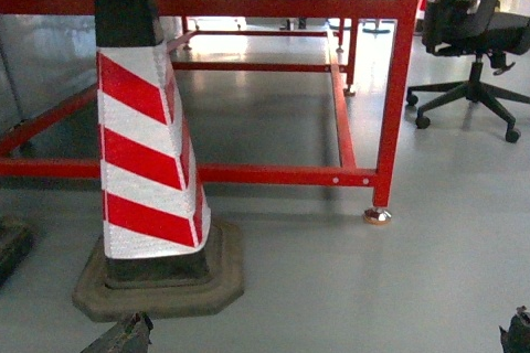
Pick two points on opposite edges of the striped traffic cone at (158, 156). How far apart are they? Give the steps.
True size ≈ 58.3 cm
Opposite edges: (158, 17), (158, 317)
Size in the image = 317 − 17 = 300 px
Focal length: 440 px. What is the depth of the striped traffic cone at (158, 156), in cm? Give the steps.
Depth = focal length × true size / size in the image = 440 × 58.3 / 300 = 85.5 cm
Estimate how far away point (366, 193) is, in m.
1.399
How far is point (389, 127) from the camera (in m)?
1.105
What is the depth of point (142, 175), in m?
0.864
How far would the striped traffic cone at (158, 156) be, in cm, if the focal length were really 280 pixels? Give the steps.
Depth = focal length × true size / size in the image = 280 × 58.3 / 300 = 54.4 cm
